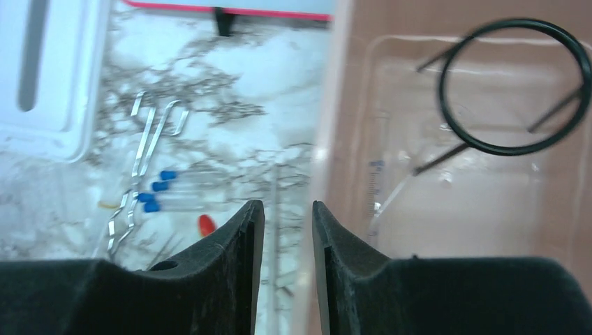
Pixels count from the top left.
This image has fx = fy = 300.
- Please identify which of the point at <485, 191> and the point at <76, 199> is nearest the camera.
- The point at <485, 191> is closest.
- Please identify which of the point at <382, 164> and the point at <155, 32> is nearest the camera.
- The point at <382, 164> is closest.
- Please identify which of the point at <407, 67> and the point at <184, 19> is nearest the camera.
- The point at <407, 67> is closest.
- How far back from the lens is the point at <151, 34>? I need it in inches.
- 15.3 inches from the camera.
- How much distance lies between the point at <76, 199> and the point at <382, 164>, point to point? I need it in inches.
- Just about 16.1 inches.
